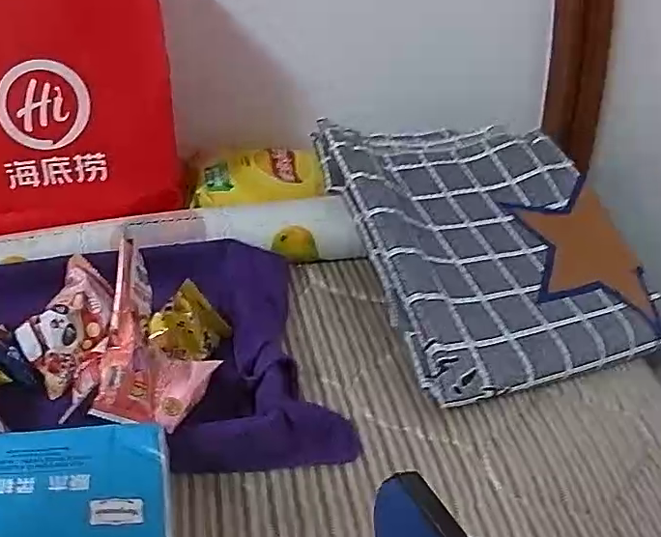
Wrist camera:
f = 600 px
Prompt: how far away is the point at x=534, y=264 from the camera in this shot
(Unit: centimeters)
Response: Around 50.6 centimeters

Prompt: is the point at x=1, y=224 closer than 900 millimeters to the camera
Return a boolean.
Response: True

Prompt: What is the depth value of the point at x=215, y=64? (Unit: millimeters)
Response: Around 582 millimeters

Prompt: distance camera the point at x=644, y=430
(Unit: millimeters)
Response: Around 408 millimeters

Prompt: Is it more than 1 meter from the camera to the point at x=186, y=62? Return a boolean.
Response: False

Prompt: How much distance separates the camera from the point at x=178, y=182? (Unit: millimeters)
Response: Around 524 millimeters

